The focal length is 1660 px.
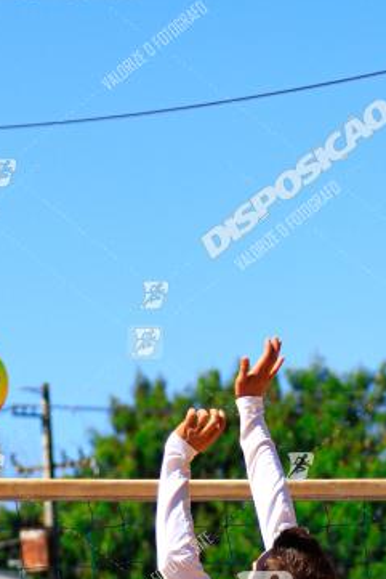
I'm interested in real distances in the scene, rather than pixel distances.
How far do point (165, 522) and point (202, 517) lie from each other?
92.8 feet

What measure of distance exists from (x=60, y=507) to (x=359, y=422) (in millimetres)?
9207

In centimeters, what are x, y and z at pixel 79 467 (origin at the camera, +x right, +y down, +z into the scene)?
(-265, 414, 3863)

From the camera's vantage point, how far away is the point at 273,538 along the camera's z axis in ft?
16.1

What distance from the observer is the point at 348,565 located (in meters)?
31.4

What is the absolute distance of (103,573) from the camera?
118ft

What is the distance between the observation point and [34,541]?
16244mm

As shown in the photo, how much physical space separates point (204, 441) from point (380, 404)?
35.1m

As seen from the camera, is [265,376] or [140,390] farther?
[140,390]

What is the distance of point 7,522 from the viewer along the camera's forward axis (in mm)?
40179

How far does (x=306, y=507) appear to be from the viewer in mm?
28352

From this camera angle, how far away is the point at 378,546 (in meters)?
31.2

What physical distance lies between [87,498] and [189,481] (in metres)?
1.02

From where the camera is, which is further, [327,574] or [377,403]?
[377,403]

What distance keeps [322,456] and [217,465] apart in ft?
8.02

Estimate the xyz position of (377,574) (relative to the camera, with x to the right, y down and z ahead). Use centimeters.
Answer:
(352, 545, 3150)

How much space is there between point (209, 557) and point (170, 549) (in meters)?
20.7

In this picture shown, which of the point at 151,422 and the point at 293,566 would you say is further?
the point at 151,422

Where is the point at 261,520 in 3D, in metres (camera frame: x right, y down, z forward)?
(0.21, 0.71, 5.11)

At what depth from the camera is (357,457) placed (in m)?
36.9

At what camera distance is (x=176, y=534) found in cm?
464
